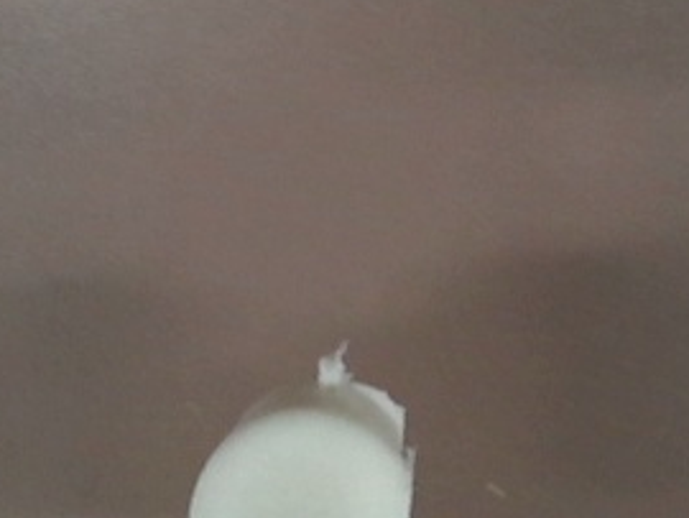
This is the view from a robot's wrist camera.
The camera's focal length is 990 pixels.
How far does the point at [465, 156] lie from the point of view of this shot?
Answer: 23.8 centimetres.
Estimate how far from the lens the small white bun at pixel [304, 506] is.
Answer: 13.1 centimetres.
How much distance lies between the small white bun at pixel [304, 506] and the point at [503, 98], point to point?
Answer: 13.3 centimetres.
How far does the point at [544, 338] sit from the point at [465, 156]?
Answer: 5.0 centimetres.
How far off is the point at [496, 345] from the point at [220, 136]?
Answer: 8.6 centimetres.
